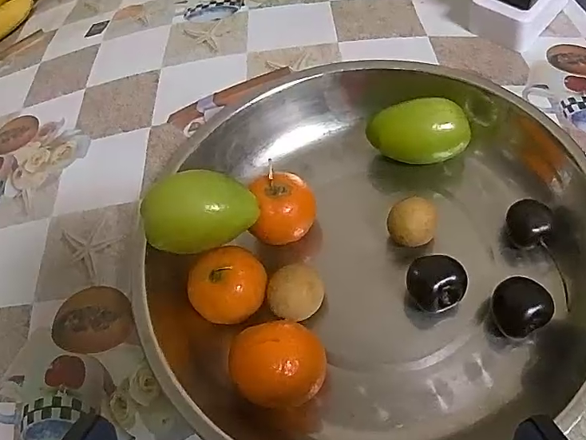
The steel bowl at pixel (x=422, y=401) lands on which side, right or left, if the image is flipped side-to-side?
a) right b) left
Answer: b) left
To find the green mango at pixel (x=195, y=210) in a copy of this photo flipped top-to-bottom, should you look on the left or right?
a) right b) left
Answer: b) left
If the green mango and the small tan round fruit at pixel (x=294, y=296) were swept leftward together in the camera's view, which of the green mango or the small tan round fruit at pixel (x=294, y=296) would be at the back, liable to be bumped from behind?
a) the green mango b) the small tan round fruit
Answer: b) the small tan round fruit
